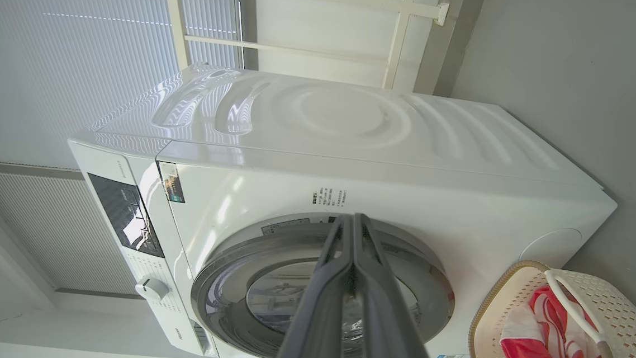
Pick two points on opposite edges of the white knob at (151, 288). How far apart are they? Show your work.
Real span ≈ 5.3 cm
Endpoints: (139, 280), (163, 297)
Apparent span = √((163 - 139)² + (297 - 280)²) = 29 px
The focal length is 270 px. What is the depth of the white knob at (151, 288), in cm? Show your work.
Distance from the camera = focal length · real span / apparent span = 270 · 5.3 / 29 = 49.3 cm
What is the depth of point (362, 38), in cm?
118.3
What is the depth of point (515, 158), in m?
0.525
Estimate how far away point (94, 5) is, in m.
1.121
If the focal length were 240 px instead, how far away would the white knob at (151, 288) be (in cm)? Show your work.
Distance from the camera = focal length · real span / apparent span = 240 · 5.3 / 29 = 43.9 cm
